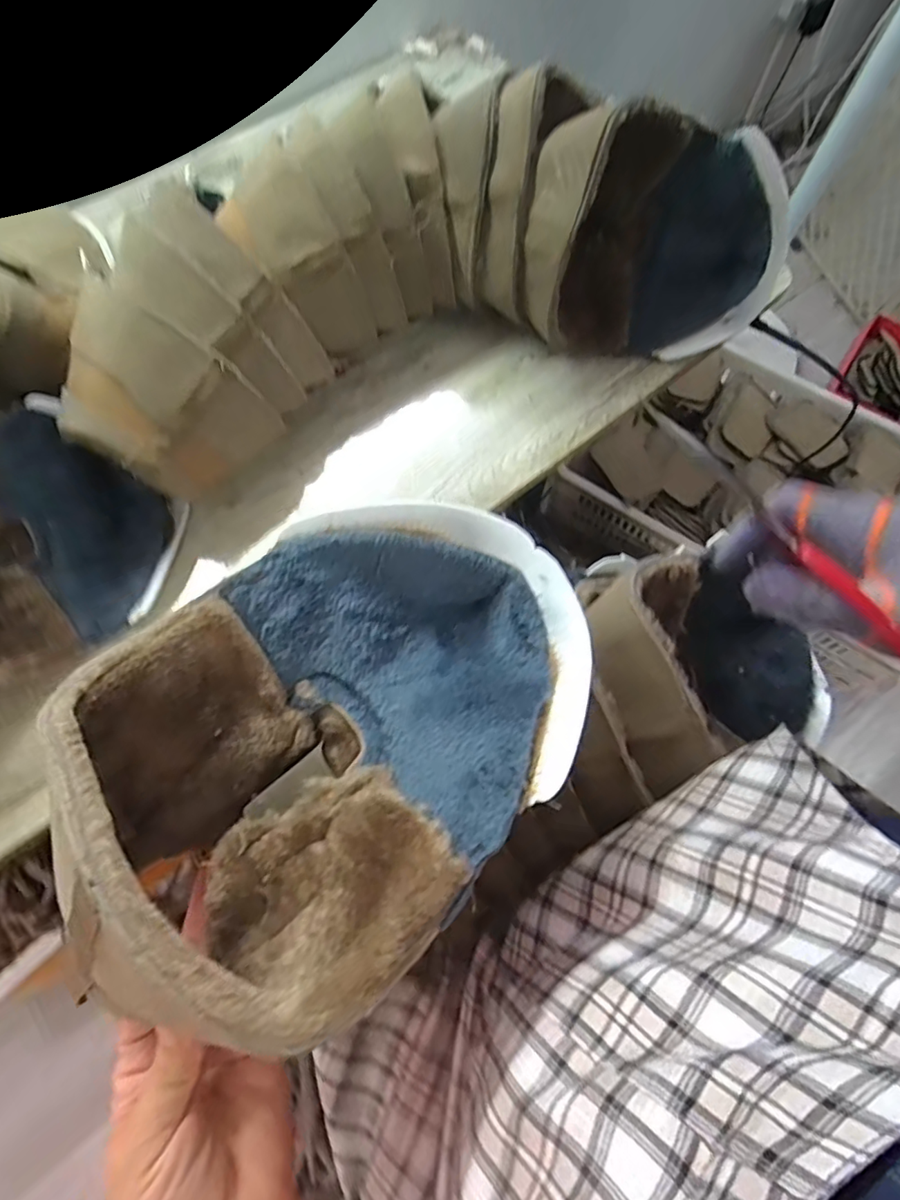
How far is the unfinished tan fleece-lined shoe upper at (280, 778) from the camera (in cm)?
24.9
